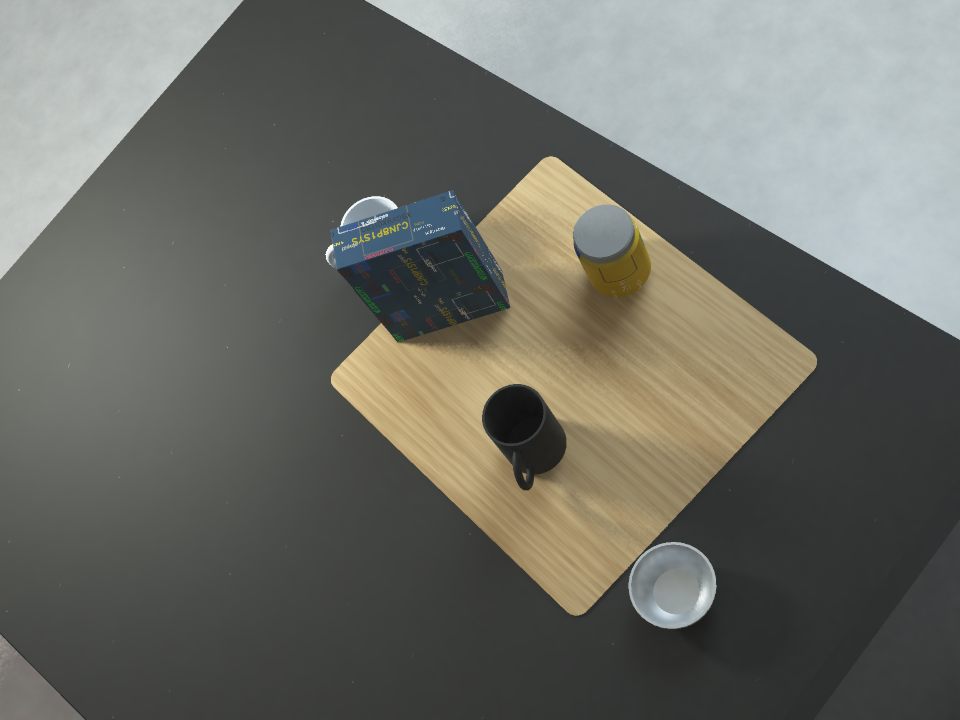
### Can you measure the box at [420, 267] to the bowl at [672, 585]? Answer in m.
0.48 metres

### the jar at [611, 250] further than 0.95 metres from cam
(yes/no)
yes

### Please report the distance between the lens and the mug at [517, 424]. Answer in m.
1.86 metres

### distance camera the box at [420, 267]
Answer in m.
1.79 metres

### From where this photo was taken, how far away is the bowl at [672, 585]? Answer in m.
1.72 metres

### Depth reading at the surface at [445, 239]? Answer in m.
1.74 metres

